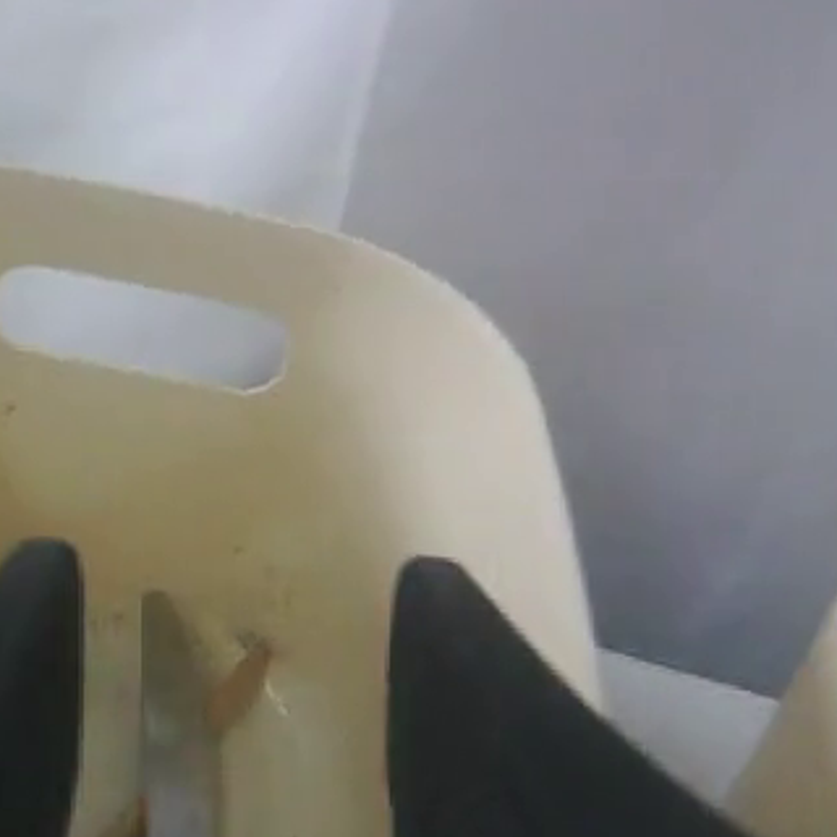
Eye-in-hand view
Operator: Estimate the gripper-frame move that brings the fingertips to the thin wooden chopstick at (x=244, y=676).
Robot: 0.3 cm to the right, 15.9 cm down and 20.6 cm forward from the fingertips.
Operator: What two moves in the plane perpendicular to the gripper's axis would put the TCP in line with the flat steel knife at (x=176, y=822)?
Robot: To line the gripper up with the flat steel knife at (x=176, y=822) in its own frame, it should move 1.6 cm to the left and 17.4 cm down.
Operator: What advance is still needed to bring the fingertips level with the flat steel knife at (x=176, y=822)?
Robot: Looks like 16.6 cm.
